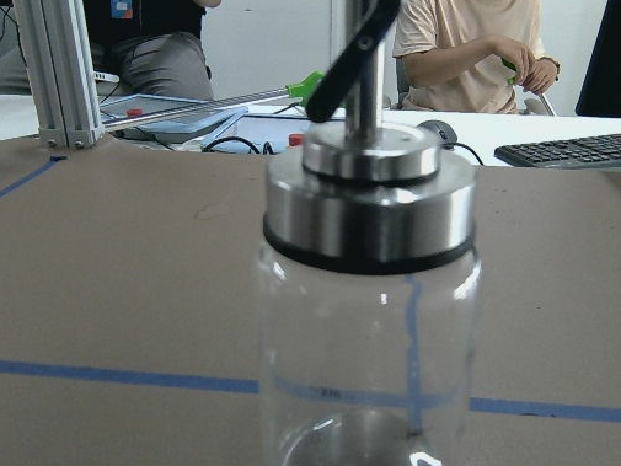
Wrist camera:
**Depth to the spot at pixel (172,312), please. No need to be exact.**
approx. 38 cm

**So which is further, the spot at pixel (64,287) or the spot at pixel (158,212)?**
the spot at pixel (158,212)

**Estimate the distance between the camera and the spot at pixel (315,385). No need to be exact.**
approx. 14 cm

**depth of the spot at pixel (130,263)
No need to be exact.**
approx. 44 cm

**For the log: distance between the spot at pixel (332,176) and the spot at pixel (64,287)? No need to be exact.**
approx. 34 cm

